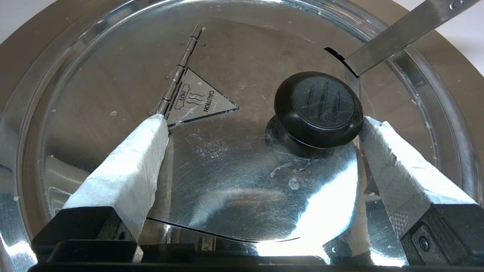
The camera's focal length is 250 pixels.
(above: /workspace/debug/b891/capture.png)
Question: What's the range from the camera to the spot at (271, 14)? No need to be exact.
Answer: about 172 millimeters

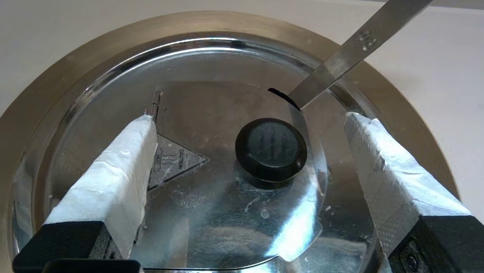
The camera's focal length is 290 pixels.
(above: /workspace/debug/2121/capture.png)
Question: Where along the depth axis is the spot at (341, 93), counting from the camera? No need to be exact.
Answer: about 215 millimeters

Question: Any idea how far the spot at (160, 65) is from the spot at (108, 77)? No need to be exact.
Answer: about 38 millimeters

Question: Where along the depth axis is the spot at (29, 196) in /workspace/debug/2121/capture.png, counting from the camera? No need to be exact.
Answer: about 150 millimeters

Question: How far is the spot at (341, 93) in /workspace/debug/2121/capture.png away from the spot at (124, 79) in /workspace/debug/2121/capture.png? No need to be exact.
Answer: about 161 millimeters

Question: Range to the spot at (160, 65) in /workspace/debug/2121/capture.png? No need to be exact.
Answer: about 218 millimeters

